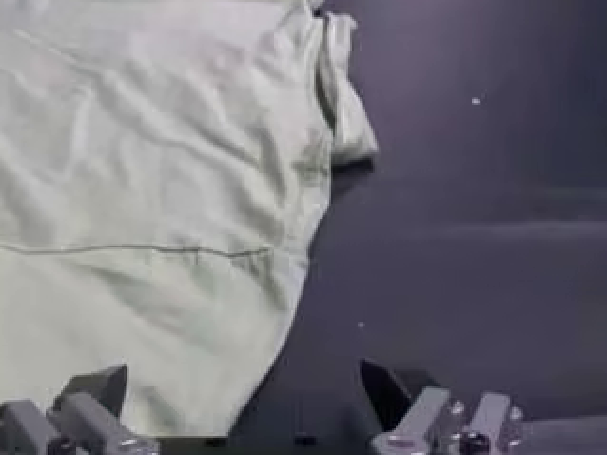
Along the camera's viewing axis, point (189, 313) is 0.271 metres out.
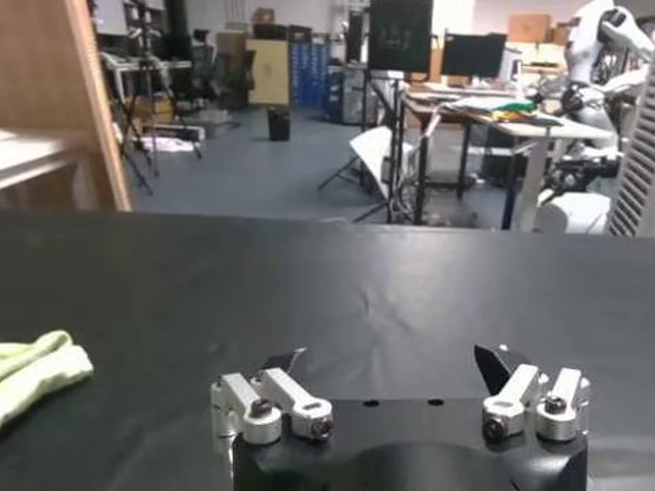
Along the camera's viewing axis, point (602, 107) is 2.252 metres out.
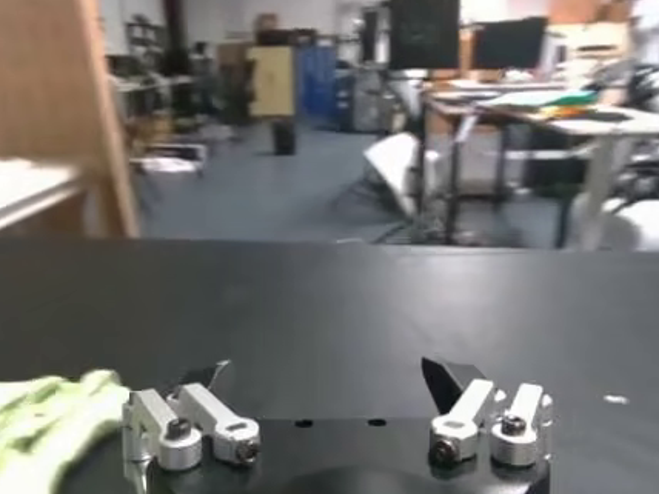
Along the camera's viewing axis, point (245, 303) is 0.483 metres out.
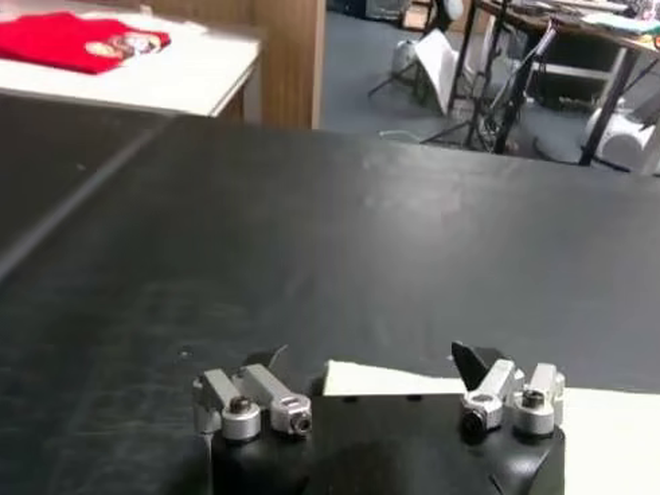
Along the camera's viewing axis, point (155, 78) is 0.669 metres out.
